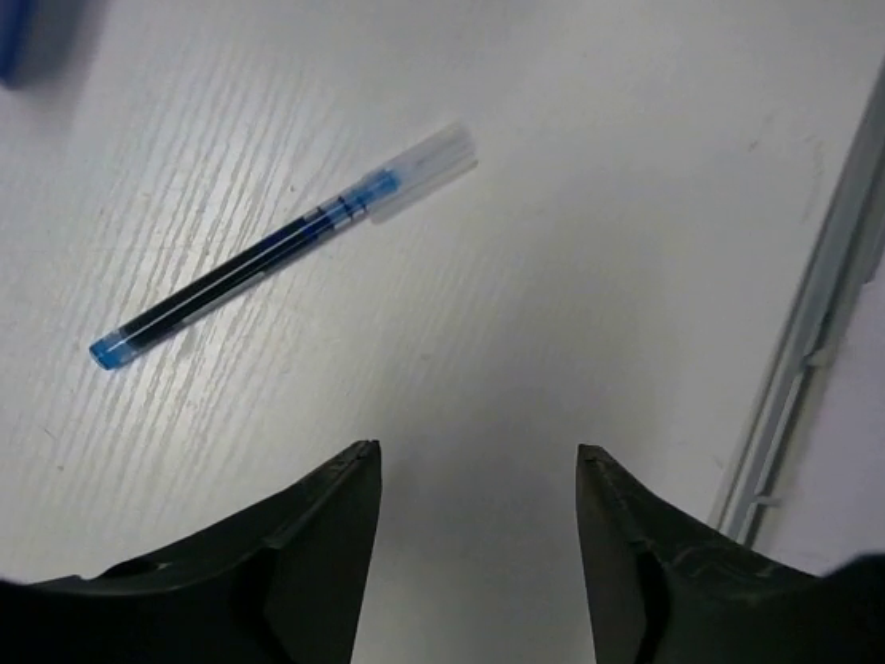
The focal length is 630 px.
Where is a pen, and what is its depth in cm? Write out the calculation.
Pixel: (444, 155)
Opposite edges: (99, 364), (471, 139)
Apparent span = sqrt((471 - 99)**2 + (364 - 139)**2) = 435 px
Physical span ~ 14.8 cm
Depth = focal length * physical span / apparent span = 630 * 14.8 / 435 = 21.4 cm
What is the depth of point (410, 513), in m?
0.23
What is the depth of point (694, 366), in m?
0.26
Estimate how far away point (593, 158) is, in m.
0.24
